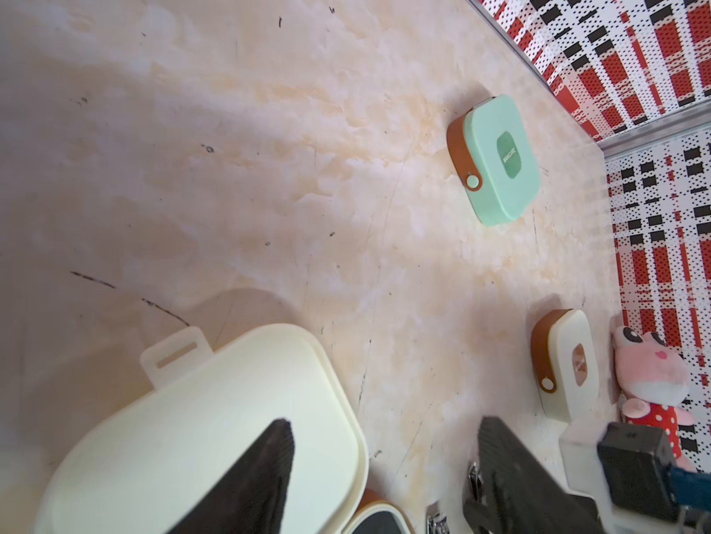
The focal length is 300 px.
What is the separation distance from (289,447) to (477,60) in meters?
0.383

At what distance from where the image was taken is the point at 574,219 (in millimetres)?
432

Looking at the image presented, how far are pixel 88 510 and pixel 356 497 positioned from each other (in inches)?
4.65

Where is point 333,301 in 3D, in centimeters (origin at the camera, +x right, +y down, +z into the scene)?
(-1.2, 2.0, 18.5)

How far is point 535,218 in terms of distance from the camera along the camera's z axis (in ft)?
1.158

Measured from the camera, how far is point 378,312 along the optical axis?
20.3 cm

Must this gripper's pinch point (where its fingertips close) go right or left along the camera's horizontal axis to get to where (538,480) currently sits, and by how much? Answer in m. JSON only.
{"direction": "right", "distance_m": 0.032}

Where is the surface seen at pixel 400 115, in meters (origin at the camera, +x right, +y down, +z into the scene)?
(0.037, -0.114, 0.237)

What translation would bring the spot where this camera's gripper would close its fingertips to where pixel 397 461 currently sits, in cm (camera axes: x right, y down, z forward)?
(1.8, 7.0, 10.2)

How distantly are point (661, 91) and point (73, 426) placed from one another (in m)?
0.818

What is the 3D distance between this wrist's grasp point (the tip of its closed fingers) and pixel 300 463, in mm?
90

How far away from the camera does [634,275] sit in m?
0.568

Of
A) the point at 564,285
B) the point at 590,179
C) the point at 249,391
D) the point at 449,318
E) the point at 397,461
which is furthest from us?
the point at 590,179

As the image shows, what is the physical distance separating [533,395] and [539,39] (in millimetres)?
480

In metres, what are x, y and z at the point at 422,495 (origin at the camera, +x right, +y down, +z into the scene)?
(0.047, 0.148, 0.205)

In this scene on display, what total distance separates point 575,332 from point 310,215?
0.326 metres

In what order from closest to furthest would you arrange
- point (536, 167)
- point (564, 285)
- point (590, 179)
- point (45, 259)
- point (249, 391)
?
point (45, 259), point (249, 391), point (536, 167), point (564, 285), point (590, 179)

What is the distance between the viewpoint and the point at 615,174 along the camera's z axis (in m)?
0.609

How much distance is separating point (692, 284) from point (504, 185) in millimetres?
549

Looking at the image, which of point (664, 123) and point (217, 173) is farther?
point (664, 123)

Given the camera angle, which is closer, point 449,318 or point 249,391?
point 249,391

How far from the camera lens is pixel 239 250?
0.520 feet

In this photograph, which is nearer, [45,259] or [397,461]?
[45,259]

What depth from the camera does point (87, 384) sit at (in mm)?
123

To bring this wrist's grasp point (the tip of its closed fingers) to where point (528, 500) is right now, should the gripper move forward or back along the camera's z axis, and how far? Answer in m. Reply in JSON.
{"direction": "back", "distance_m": 0.033}

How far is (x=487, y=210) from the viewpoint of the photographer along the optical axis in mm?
271

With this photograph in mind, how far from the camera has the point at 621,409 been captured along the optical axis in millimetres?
456
